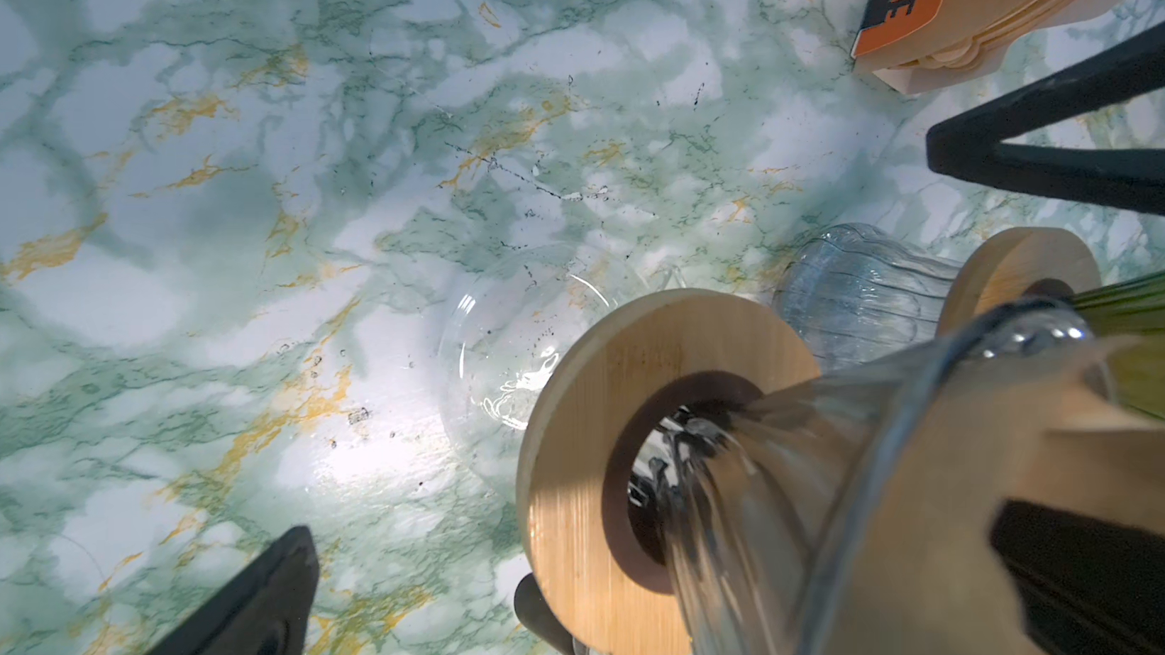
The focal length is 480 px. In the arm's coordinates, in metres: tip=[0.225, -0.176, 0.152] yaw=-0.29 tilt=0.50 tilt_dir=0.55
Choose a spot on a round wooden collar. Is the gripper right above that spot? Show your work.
Round wooden collar: pixel (684, 348)
Going straight down, the gripper lands at: (504, 483)
Offset right in the image ≈ 0.047 m
Offset up in the image ≈ 0.030 m
Image right, in the arm's axes = (cos(yaw), sin(yaw)) = (cos(-0.29), sin(-0.29)) = (0.958, -0.286)
Image up, in the arm's axes = (-sin(yaw), cos(yaw)) = (0.286, 0.958)
Move = offset right · image right + offset up · image up = 0.047 · (0.958, -0.286) + 0.030 · (0.286, 0.958) = (0.054, 0.015) m
Target = tip + move = (0.225, -0.176) + (0.054, 0.015) = (0.279, -0.161) m
Distance to move = √(0.054² + 0.015²) = 0.056 m
Lined up (within 0.02 m)? 0.056 ≥ 0.02, so no
